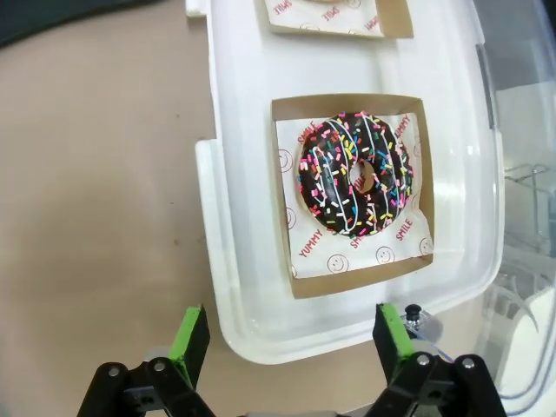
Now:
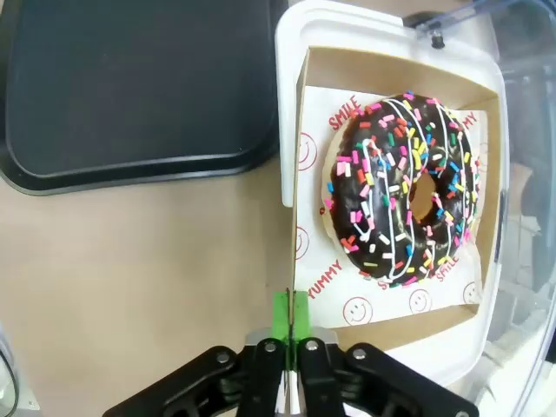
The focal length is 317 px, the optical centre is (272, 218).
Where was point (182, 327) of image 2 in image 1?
[60, 158]
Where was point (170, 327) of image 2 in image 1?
[50, 158]
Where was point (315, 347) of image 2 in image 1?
on the gripper
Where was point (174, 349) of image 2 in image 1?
[52, 187]
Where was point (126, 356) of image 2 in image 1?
[13, 202]
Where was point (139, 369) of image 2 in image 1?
[22, 218]
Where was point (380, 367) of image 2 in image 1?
on the gripper
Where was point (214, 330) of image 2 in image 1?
[90, 159]
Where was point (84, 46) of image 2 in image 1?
out of view
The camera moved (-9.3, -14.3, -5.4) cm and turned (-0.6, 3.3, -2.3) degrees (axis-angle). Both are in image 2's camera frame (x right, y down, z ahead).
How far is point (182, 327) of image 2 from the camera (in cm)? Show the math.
In image 1: (60, 158)
Lens distortion: too large to triangulate
Depth by eye ≈ 24.1 cm
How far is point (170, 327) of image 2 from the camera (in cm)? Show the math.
In image 1: (50, 158)
Lens distortion: too large to triangulate
Depth by eye ≈ 24.0 cm
